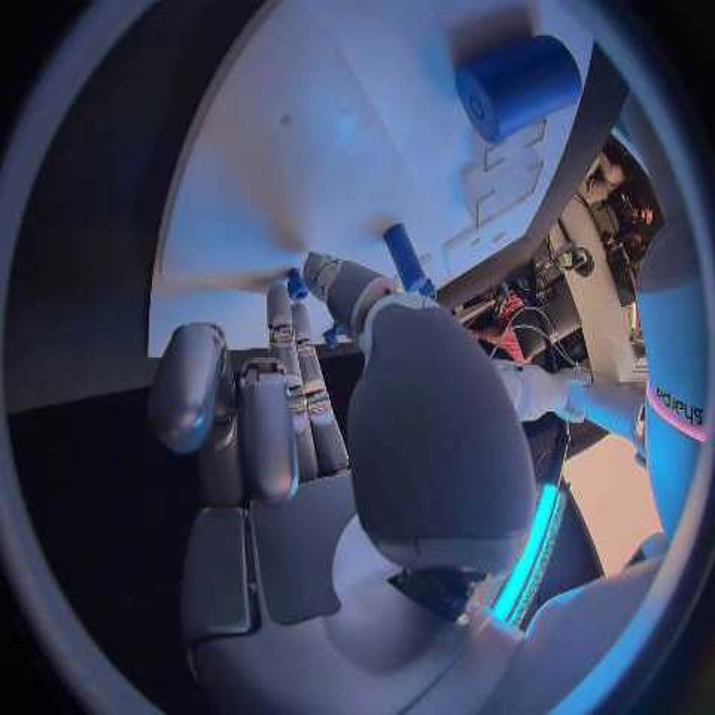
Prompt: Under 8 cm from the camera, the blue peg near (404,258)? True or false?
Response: False

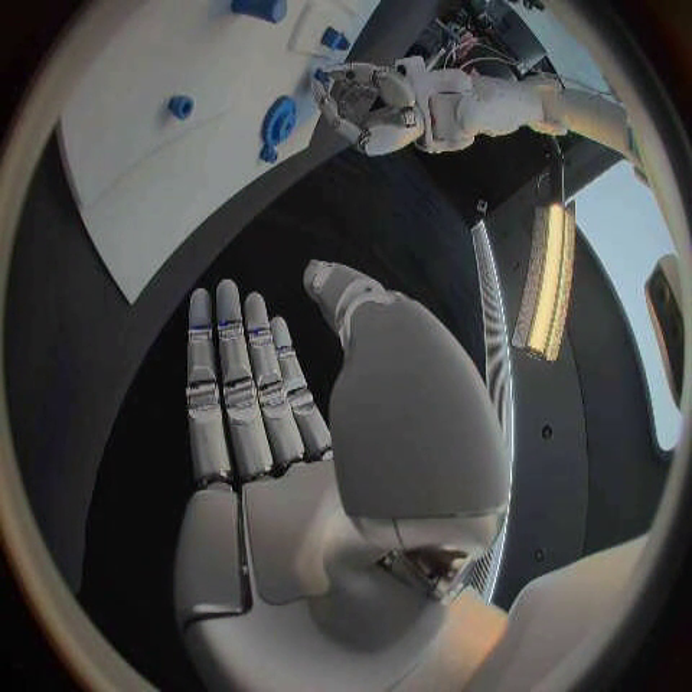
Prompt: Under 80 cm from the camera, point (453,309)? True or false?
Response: False

